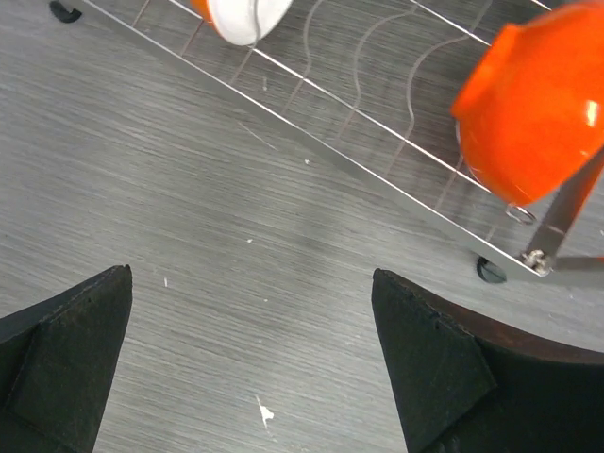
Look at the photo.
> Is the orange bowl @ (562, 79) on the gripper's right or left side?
To reach the orange bowl @ (562, 79), the hand has to go right.
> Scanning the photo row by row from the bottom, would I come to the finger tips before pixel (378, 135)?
Yes.
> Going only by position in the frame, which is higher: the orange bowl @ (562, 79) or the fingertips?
In the frame, the orange bowl @ (562, 79) appears higher than the fingertips.
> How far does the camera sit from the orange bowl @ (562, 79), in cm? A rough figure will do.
The depth of the orange bowl @ (562, 79) is 18 centimetres.
